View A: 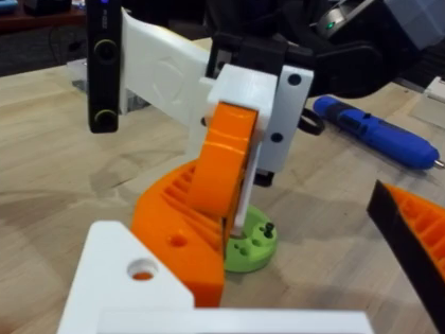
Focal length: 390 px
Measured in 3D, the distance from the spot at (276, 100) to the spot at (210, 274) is 14.9 cm.
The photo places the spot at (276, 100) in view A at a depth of 22.0 cm.
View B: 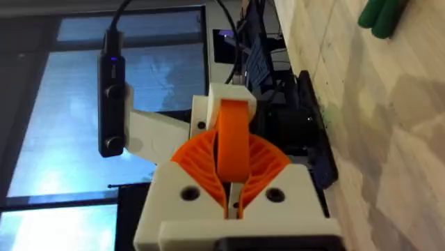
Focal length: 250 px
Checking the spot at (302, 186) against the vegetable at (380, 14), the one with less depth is the spot at (302, 186).
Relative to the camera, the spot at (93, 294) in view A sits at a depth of 7.4 cm.
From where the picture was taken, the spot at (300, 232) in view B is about 6.8 cm away.
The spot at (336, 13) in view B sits 34.4 cm from the camera.
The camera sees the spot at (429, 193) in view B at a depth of 20.6 cm.
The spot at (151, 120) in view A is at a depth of 54.8 cm.
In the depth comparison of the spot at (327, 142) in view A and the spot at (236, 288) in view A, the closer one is the spot at (236, 288) in view A.
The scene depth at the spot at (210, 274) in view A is 8.9 cm.
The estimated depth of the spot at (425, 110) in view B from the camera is 20.3 cm.
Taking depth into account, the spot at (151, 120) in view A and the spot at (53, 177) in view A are 18.1 cm apart.
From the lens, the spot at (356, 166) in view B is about 31.5 cm away.
